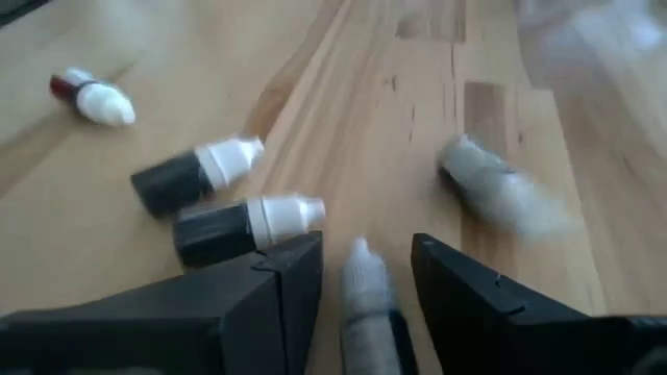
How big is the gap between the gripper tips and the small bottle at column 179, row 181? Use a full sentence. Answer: Measured from the fingertips, the small bottle at column 179, row 181 is 7.3 cm away.
